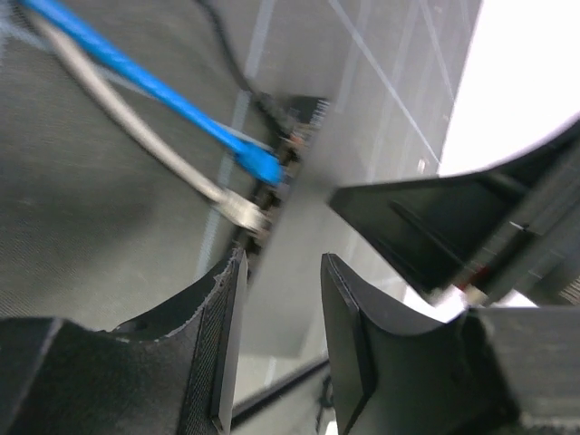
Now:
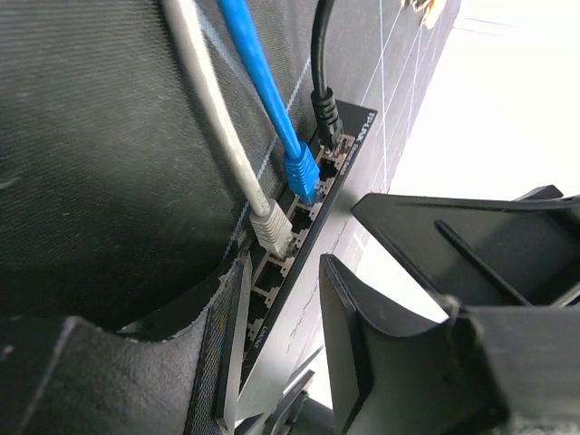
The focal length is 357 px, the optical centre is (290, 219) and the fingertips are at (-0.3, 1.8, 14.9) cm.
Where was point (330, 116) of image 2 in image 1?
[276, 115]
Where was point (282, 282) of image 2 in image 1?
[259, 250]
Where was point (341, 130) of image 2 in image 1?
[295, 122]
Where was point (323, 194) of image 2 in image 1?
[287, 176]
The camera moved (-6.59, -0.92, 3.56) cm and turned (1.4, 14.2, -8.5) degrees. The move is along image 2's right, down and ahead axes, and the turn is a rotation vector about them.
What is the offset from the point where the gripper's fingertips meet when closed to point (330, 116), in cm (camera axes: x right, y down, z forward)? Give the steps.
Same point in image 1: (276, 115)
Lens distortion: small
With the camera's turn undone = (276, 115) rotated by (-1.4, -14.2, 8.5) degrees = (201, 113)
Parallax in x = 201 - 330 = -129 px
Pixels from centre = 201 - 290 = -89 px
Depth = (focal length × move right - pixels from centre × move ahead) / parallax = (357 × (-6.59) - (-89) × 3.56) / (-129) = (-2352.63 - (-316.84)) / (-129) = -2035.79 / (-129) = 15.8 cm
Right of the camera = (x - centre x) × depth / focal length = (330 - 290) × 15.8 / 357 = 1.8 cm
Down from the camera = (y - centre y) × depth / focal length = (116 - 219) × 15.8 / 357 = -4.6 cm
Offset = (right, down, depth) - fingertips = (1.8, -4.6, 15.8) - (-0.3, 1.8, 14.9) = (2.1, -6.4, 0.9) cm
Is that point where the fingertips would close? no
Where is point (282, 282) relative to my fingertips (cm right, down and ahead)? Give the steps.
Same point in image 1: (259, 250)
Lens distortion: small
With the camera's turn undone = (259, 250) rotated by (-1.4, -14.2, 8.5) degrees = (161, 249)
Parallax in x = 161 - 282 = -121 px
Pixels from centre = 161 - 290 = -129 px
Depth = (focal length × move right - pixels from centre × move ahead) / parallax = (357 × (-6.59) - (-129) × 3.56) / (-121) = (-2352.63 - (-459.24)) / (-121) = -1893.39 / (-121) = 15.6 cm
Right of the camera = (x - centre x) × depth / focal length = (282 - 290) × 15.6 / 357 = -0.3 cm
Down from the camera = (y - centre y) × depth / focal length = (282 - 219) × 15.6 / 357 = 2.8 cm
Offset = (right, down, depth) - fingertips = (-0.3, 2.8, 15.6) - (-0.3, 1.8, 14.9) = (0.0, 1.0, 0.7) cm
Is that point where the fingertips would close? maybe
